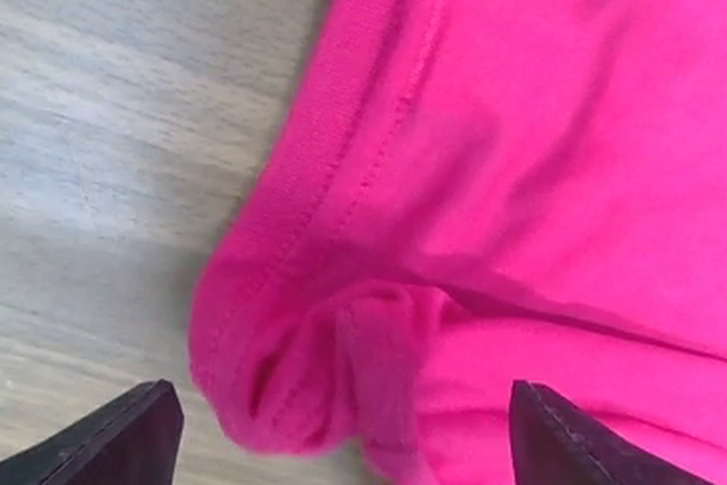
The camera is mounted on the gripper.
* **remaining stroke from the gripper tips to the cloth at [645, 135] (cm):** 8
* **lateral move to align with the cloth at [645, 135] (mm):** right by 74
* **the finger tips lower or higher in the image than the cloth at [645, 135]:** lower
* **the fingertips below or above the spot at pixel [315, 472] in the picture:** above
